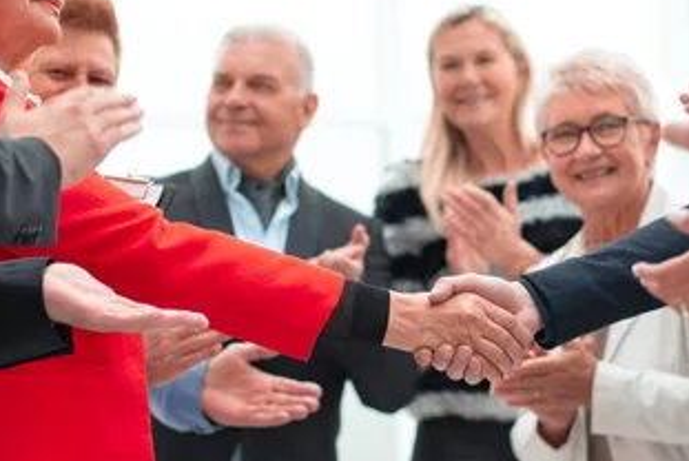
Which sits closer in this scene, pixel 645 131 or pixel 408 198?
pixel 645 131

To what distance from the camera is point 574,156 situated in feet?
9.00

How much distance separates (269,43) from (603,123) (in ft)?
3.31

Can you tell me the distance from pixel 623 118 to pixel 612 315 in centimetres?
55

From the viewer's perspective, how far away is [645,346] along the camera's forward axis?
258 centimetres

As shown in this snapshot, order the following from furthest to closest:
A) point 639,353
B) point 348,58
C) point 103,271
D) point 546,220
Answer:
point 348,58 > point 546,220 > point 639,353 > point 103,271

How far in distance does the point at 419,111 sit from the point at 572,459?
11.7 ft

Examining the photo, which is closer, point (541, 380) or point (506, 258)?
point (541, 380)

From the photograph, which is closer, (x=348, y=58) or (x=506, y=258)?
(x=506, y=258)

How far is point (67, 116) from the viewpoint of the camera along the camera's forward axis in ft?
5.10

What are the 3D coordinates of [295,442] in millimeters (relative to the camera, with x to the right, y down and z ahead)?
(-101, 442, 3064)

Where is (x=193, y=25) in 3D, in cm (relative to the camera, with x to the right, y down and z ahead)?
(-59, -81, 588)

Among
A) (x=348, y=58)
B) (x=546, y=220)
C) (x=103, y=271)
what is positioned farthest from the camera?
(x=348, y=58)

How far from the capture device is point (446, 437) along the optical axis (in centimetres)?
309

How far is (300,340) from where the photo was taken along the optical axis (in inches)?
87.8

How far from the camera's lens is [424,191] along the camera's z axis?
133 inches

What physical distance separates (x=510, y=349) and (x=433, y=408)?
785mm

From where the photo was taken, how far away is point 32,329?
1780 mm

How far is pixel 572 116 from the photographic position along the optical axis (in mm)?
2767

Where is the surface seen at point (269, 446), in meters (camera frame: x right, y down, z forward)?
(-0.16, 0.45, 3.03)

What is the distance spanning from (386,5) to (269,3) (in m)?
0.49

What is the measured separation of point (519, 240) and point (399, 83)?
311 cm

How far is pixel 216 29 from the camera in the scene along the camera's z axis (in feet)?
19.4
